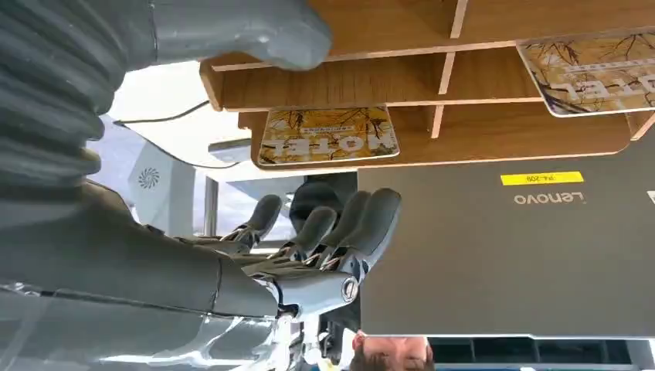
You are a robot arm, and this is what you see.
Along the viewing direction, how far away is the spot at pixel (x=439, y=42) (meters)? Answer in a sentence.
The spot at pixel (x=439, y=42) lies at roughly 0.12 m from the camera.

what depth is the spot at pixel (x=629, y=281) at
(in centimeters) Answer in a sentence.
The camera is separated from the spot at pixel (x=629, y=281) by 25 cm.

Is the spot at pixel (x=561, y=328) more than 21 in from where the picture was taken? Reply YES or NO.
NO

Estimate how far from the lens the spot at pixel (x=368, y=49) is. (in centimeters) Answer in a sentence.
In camera coordinates, the spot at pixel (x=368, y=49) has a depth of 12 cm.

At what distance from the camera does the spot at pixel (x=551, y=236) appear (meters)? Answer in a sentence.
The spot at pixel (x=551, y=236) lies at roughly 0.28 m from the camera.

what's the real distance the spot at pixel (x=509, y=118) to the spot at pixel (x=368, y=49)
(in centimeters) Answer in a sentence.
The distance separating the spot at pixel (x=509, y=118) and the spot at pixel (x=368, y=49) is roughly 9 cm.

